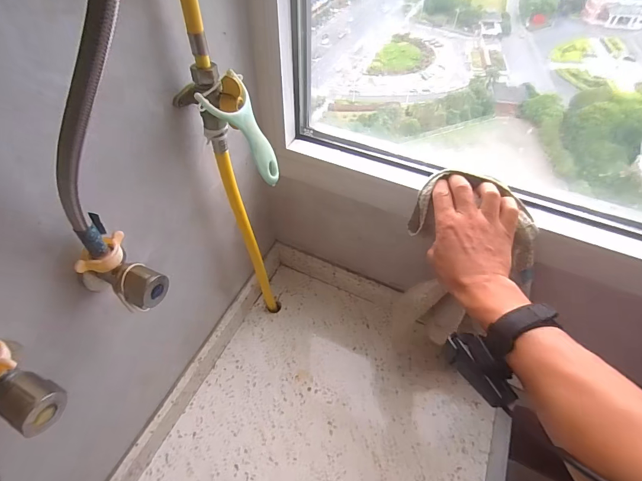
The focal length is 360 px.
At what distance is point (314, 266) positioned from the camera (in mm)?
719

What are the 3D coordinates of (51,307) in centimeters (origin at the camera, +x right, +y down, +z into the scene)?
(-23.5, 5.8, 30.9)

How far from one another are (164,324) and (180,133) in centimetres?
25.6

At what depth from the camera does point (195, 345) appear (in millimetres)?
573

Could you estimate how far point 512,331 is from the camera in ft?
1.124

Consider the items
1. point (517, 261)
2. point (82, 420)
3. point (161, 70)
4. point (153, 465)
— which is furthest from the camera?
point (153, 465)

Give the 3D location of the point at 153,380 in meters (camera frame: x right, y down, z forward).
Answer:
(-0.232, 0.193, 0.499)

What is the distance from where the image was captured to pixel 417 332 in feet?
2.191

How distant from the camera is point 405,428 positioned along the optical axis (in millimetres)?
573

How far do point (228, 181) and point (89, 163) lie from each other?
6.80 inches

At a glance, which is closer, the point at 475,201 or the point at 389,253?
the point at 475,201

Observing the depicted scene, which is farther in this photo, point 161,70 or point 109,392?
point 109,392

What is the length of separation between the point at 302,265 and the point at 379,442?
33.1cm

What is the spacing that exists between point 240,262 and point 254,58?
1.042ft

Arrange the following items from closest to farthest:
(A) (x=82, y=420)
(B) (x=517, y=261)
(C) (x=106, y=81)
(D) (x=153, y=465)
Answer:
1. (C) (x=106, y=81)
2. (A) (x=82, y=420)
3. (B) (x=517, y=261)
4. (D) (x=153, y=465)

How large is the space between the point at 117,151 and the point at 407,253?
17.81 inches

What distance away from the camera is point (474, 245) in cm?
41.9

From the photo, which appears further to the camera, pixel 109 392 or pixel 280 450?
pixel 280 450

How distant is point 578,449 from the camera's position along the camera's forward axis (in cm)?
27.6

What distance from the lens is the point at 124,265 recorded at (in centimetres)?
31.8

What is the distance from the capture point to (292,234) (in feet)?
2.229

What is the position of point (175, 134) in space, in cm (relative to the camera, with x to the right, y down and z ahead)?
(-15.3, -11.2, 36.8)

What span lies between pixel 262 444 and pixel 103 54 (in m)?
0.546
